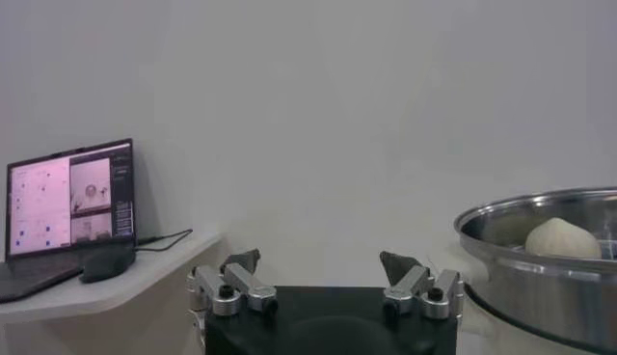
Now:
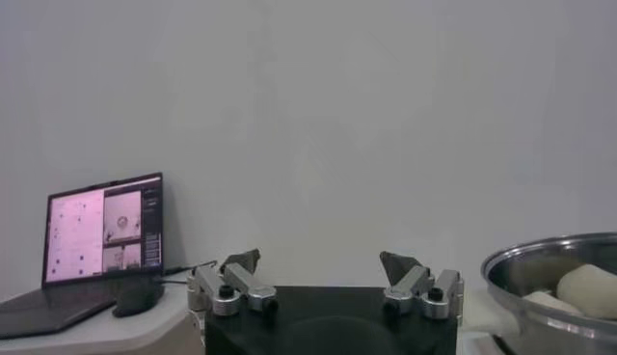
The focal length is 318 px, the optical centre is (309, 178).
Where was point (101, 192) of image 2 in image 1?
[66, 160]
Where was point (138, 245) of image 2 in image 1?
[108, 214]
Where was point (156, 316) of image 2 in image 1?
[126, 281]
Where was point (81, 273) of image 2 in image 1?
[48, 244]
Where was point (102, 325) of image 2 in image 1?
[69, 291]
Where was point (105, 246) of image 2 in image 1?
[73, 216]
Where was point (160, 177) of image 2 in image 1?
[130, 144]
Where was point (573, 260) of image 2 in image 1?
[541, 217]
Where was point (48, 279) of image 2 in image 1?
[12, 251]
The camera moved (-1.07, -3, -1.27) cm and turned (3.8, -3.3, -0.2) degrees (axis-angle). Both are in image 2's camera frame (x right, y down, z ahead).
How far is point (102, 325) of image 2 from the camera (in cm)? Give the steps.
Match in image 1: (69, 291)
Lens distortion: small
With the camera's turn undone = (69, 291) rotated by (-3.8, 3.3, 0.2) degrees = (91, 309)
Disparity in y = 309 - 325 = -16 px
Pixels from centre = 309 - 178 = 131 px
Depth = (focal length × move down - pixels from centre × move ahead) / disparity = (318 × (-3) - 131 × (-1.27)) / (-16) = (-954 - (-166.37)) / (-16) = -787.63 / (-16) = 49.2 cm
